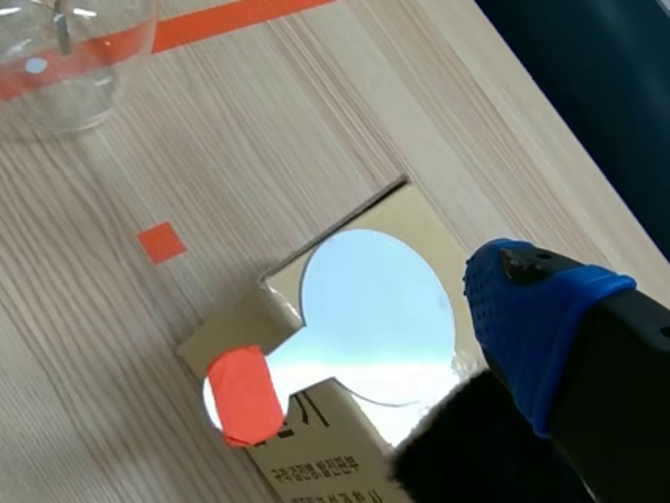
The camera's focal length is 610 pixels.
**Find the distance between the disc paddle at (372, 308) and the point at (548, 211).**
29.7 centimeters

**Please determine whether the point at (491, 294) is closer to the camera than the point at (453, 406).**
Yes

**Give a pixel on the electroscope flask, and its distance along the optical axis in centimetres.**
(66, 19), 24.4 centimeters

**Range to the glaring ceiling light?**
I can't find the glaring ceiling light in this picture.

